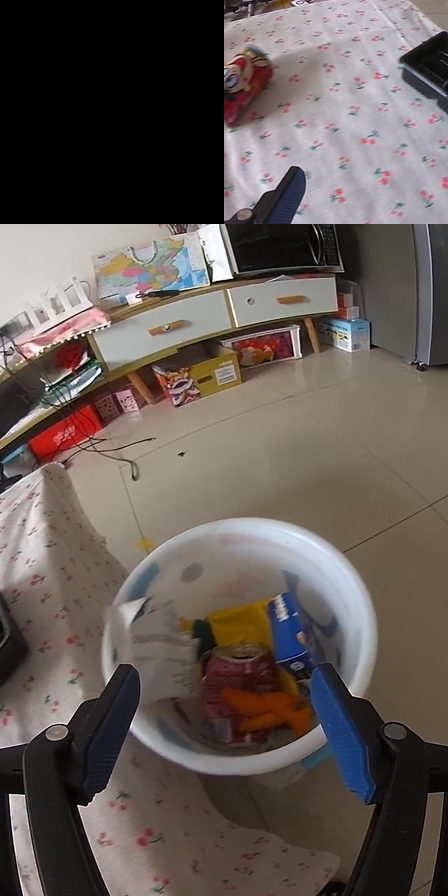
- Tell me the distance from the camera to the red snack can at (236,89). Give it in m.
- roughly 0.207 m
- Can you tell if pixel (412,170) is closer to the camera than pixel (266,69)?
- yes
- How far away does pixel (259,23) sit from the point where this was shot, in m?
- roughly 0.341 m
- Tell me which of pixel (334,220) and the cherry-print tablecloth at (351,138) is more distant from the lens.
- the cherry-print tablecloth at (351,138)
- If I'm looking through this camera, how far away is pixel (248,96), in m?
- roughly 0.222 m
